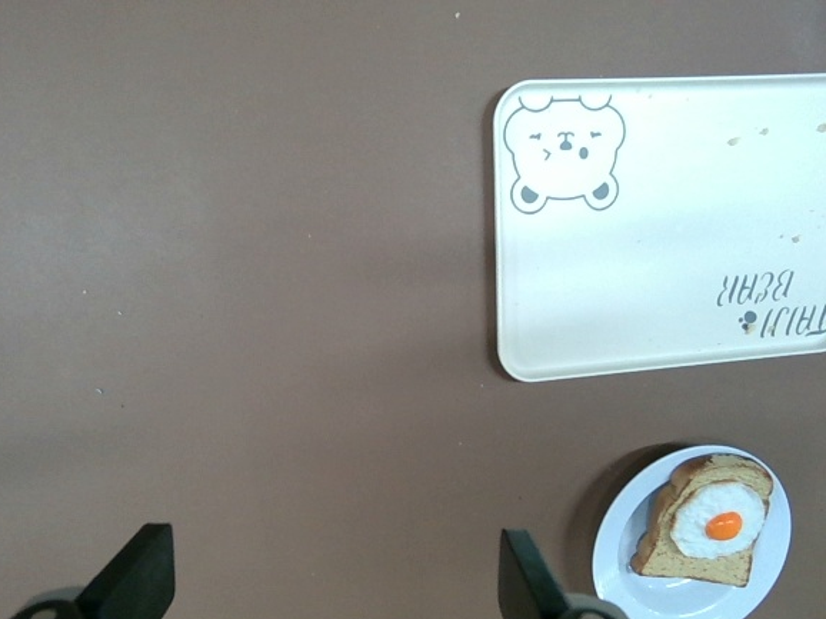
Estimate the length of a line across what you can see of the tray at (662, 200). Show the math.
Real size ≈ 26.7 cm
Opposite edges: (658, 80), (665, 366)
Apparent size = √((665 - 658)² + (366 - 80)²) = 286 px
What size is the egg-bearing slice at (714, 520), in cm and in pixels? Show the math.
Real size ≈ 9.2 cm
Opposite edges: (671, 535), (763, 504)
Apparent size = √((763 - 671)² + (535 - 504)²) = 97 px
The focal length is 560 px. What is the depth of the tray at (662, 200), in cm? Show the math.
Distance = focal length · real size / apparent size = 560 · 26.7 / 286 = 52.3 cm
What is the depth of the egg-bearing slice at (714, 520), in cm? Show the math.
Distance = focal length · real size / apparent size = 560 · 9.2 / 97 = 53.1 cm
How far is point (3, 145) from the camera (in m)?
0.433
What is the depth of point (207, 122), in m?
0.452
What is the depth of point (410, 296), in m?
0.503
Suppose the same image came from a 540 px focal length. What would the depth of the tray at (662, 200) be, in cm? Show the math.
Distance = focal length · real size / apparent size = 540 · 26.7 / 286 = 50.4 cm
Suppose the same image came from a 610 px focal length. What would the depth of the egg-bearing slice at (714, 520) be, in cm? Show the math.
Distance = focal length · real size / apparent size = 610 · 9.2 / 97 = 57.9 cm
